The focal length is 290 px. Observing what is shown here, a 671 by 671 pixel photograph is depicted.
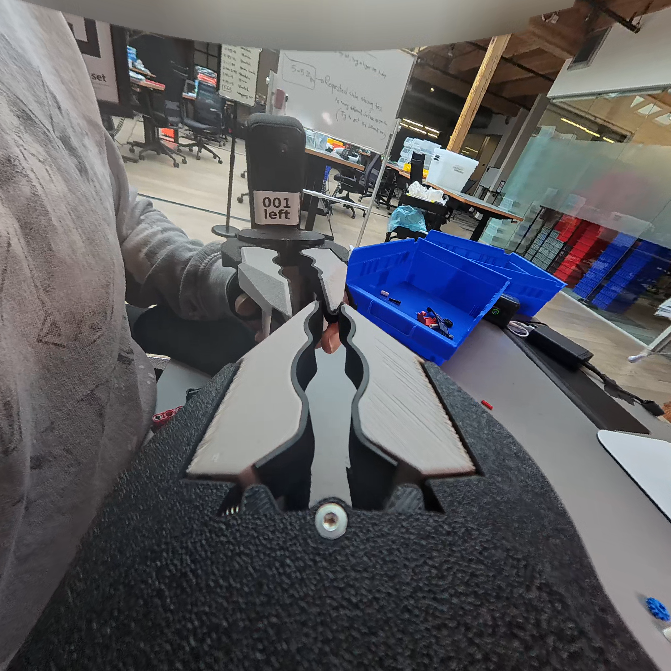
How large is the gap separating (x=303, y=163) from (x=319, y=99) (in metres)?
2.375

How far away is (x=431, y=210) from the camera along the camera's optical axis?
2551mm

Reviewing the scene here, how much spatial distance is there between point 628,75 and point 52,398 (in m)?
6.333

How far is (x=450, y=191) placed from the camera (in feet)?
10.732

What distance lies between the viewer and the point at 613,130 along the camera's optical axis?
391.4 centimetres

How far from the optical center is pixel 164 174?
135.04 inches

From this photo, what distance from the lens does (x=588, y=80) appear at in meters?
4.297

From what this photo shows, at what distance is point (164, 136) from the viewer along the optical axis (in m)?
4.881

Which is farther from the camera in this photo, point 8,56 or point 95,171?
point 95,171

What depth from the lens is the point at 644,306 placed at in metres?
3.896

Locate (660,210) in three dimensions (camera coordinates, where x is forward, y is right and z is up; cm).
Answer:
(330.0, 366.0, 140.7)

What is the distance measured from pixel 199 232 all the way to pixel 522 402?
261.8 centimetres

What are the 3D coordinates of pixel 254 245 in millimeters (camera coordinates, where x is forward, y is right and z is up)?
(220, -62, 68)

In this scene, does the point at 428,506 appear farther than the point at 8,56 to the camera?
No

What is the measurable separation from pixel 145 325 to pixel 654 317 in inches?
223.55

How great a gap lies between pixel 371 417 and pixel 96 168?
0.235m

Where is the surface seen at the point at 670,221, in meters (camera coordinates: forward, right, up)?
(3.203, 3.657, 1.250)

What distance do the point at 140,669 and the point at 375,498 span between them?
23.6 centimetres

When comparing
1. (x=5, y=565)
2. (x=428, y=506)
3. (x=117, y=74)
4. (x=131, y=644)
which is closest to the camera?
(x=131, y=644)

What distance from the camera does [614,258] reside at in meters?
3.783

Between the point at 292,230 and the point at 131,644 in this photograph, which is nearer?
the point at 131,644

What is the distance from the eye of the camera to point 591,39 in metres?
4.331

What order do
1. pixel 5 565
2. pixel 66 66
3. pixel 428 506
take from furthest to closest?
pixel 66 66, pixel 5 565, pixel 428 506
